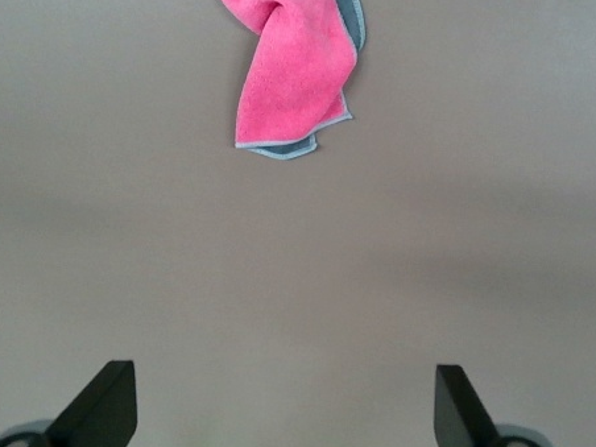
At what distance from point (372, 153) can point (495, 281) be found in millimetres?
211

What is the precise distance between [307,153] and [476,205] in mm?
197

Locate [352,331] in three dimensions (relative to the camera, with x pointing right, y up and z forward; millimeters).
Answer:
(66, -129, 619)

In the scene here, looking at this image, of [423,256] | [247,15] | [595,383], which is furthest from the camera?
[595,383]

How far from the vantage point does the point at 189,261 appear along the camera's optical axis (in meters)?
0.601

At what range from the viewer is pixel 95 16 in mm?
519

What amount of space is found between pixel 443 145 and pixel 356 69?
0.125 m

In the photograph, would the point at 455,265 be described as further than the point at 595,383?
No

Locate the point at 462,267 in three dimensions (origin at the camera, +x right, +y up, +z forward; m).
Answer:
(0.190, -0.050, 0.585)

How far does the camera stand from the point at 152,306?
0.623 metres

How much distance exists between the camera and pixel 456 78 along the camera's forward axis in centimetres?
51.7

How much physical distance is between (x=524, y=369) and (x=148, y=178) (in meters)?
0.503

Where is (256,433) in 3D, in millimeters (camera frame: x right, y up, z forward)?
(-52, -268, 675)

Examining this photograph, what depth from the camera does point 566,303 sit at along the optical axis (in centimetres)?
59.3

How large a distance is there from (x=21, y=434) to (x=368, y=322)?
1.721ft

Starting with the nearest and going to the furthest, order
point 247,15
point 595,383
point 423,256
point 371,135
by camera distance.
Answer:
point 247,15 < point 371,135 < point 423,256 < point 595,383

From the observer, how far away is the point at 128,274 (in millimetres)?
611

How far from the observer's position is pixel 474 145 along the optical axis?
1.767ft

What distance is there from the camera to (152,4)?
0.512 meters

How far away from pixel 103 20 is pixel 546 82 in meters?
0.465

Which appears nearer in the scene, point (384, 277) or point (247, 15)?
point (247, 15)

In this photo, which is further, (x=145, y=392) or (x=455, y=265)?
(x=145, y=392)

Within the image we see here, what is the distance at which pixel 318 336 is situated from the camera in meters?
0.624
